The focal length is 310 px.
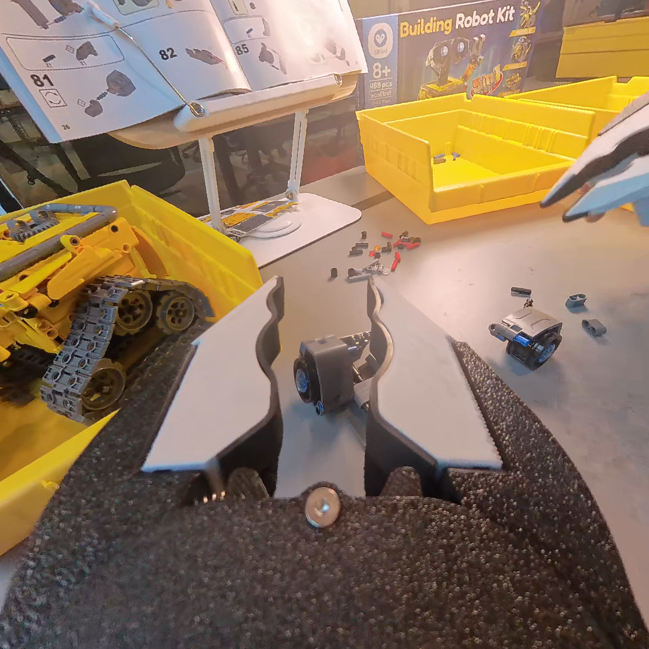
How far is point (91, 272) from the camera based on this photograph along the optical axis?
212mm

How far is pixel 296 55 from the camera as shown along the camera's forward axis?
32.8cm

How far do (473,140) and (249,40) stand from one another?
424 mm

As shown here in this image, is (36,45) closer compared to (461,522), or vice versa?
(461,522)

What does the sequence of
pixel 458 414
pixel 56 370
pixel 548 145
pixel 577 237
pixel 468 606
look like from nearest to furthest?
pixel 468 606 → pixel 458 414 → pixel 56 370 → pixel 577 237 → pixel 548 145

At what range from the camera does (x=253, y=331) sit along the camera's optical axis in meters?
0.10

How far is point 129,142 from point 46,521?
0.984 ft

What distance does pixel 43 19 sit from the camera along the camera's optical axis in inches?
8.46

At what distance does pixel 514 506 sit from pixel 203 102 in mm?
341

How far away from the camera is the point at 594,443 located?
18.2 centimetres

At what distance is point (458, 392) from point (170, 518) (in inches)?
2.63

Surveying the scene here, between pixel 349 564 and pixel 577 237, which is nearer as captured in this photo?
pixel 349 564

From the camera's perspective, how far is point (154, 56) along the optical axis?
0.817 ft

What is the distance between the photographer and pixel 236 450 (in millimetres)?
67

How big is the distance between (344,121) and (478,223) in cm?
190.4

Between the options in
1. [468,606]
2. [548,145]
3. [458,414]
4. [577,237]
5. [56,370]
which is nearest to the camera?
[468,606]

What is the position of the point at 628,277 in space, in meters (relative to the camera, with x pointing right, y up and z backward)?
(0.289, 0.046, -0.281)

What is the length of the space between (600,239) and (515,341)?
235 mm

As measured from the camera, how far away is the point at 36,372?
266 millimetres

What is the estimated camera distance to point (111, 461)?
65mm

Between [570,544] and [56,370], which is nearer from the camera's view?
[570,544]

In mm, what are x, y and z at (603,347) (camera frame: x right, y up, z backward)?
(212, -16, -229)

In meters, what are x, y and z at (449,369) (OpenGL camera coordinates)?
(0.035, -0.012, -0.085)
